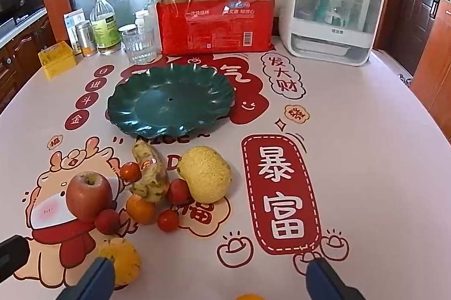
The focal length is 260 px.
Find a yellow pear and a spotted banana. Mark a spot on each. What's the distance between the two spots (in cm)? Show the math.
Yellow pear: pixel (206, 174), depth ≈ 30.4 cm
Spotted banana: pixel (149, 175), depth ≈ 30.8 cm
Offset in the image plane ≈ 6.9 cm
Depth offset = 30.8 - 30.4 = 0.4 cm
Distance = sqrt(offset in the image plane^2 + depth offset^2) = sqrt(6.9^2 + 0.4^2) = 6.9 cm
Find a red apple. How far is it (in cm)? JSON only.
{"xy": [89, 195], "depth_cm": 30.2}
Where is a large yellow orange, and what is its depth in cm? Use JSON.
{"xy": [123, 261], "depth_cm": 25.4}
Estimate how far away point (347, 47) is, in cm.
54.9
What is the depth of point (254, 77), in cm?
53.6
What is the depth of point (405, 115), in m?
0.471
